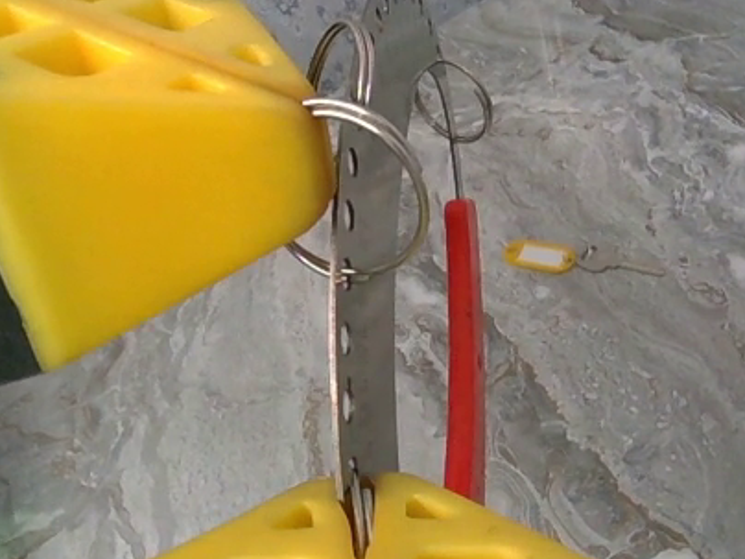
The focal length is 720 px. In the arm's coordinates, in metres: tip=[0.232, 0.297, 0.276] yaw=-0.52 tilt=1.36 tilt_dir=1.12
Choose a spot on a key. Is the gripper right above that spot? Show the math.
Key: at (598, 257)
Spot straight below the gripper: below the image
Error right in the image ≈ 0.087 m
Error up in the image ≈ 0.301 m
Image right, in the arm's axes = (cos(yaw), sin(yaw)) = (cos(-0.52), sin(-0.52)) = (0.868, -0.497)
Image up, in the arm's axes = (-sin(yaw), cos(yaw)) = (0.497, 0.868)
Move = error right × image right + error up × image up = 0.087 × (0.868, -0.497) + 0.301 × (0.497, 0.868) = (0.225, 0.218) m
New position = tip + move = (0.232, 0.297) + (0.225, 0.218) = (0.457, 0.515) m
Length of the move = √(0.225² + 0.218²) = 0.313 m
Lined up (within 0.02 m)? 0.313 ≥ 0.02, so no
